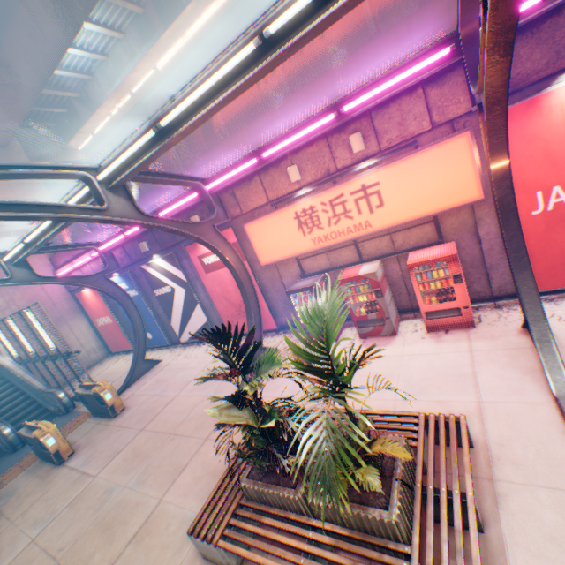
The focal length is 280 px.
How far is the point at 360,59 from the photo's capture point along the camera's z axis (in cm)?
671

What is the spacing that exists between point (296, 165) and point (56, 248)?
33.4 ft

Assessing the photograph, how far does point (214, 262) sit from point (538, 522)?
34.3 feet

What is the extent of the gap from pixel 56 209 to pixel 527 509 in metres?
8.74

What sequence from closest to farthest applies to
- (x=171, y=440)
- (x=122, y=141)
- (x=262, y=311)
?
(x=171, y=440) → (x=262, y=311) → (x=122, y=141)

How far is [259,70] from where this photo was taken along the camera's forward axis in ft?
12.8

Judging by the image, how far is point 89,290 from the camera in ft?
54.1

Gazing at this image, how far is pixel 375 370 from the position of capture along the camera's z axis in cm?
708

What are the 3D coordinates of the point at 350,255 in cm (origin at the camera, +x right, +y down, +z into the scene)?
(211, -84, 883)

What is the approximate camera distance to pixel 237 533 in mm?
4078

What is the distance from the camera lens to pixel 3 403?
1332 centimetres

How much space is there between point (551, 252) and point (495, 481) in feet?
17.7

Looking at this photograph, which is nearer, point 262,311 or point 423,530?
point 423,530

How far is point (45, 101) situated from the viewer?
16.9 metres

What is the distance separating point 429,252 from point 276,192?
4.80 metres

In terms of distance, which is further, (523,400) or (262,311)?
(262,311)

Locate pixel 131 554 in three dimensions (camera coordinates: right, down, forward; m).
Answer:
(-2.75, 4.94, 5.12)

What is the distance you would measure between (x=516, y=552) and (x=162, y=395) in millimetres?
10173

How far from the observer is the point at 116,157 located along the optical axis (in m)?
5.81

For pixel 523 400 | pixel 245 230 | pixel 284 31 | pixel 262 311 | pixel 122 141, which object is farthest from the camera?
pixel 122 141

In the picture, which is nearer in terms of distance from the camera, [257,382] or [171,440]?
[257,382]

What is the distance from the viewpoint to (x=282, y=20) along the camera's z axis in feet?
11.3

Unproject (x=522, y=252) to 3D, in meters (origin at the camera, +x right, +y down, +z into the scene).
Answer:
(4.72, -0.60, 5.57)
